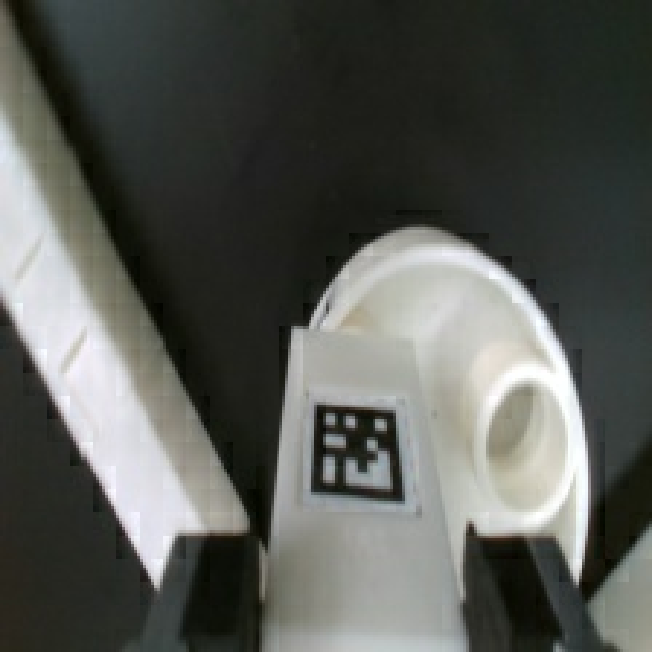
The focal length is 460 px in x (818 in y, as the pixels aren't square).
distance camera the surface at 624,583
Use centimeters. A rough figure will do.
18 centimeters
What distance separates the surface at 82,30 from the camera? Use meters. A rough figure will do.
0.16 meters
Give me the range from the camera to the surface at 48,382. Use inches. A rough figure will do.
6 inches
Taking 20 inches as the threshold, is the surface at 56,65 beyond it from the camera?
no
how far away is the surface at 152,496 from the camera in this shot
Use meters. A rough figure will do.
0.15 meters
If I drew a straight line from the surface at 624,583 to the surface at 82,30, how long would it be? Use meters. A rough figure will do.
0.23 meters
